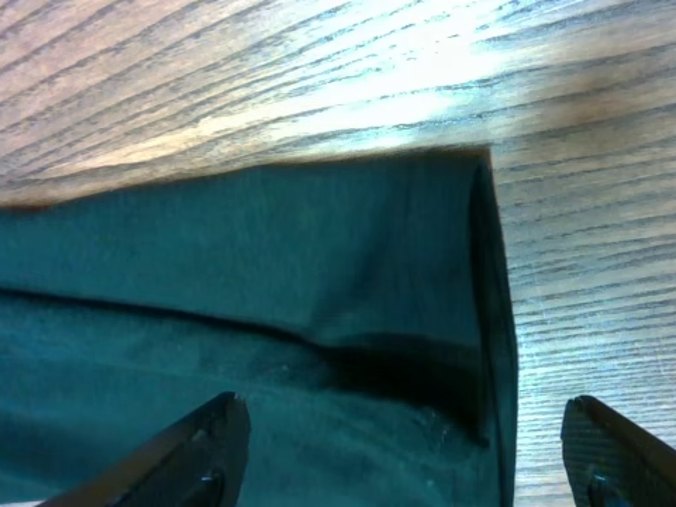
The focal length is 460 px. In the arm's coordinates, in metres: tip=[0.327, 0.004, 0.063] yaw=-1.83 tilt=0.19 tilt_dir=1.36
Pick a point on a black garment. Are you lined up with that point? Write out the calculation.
Black garment: at (293, 286)
Spot straight below the gripper: (441, 274)
Error right in the picture ~ -0.054 m
Error up in the picture ~ -0.010 m
Picture right, in the arm's axes = (cos(yaw), sin(yaw)) = (cos(-1.83), sin(-1.83)) = (-0.256, -0.967)
Picture up, in the arm's axes = (-sin(yaw), cos(yaw)) = (0.967, -0.256)
Move = error right * picture right + error up * picture up = -0.054 * (-0.256, -0.967) + (-0.010) * (0.967, -0.256) = (0.004, 0.055) m
Target = tip + move = (0.327, 0.004) + (0.004, 0.055) = (0.331, 0.059) m
Distance to move = sqrt(0.004**2 + 0.055**2) = 0.055 m
Lined up (within 0.02 m)? 0.055 >= 0.02, so no
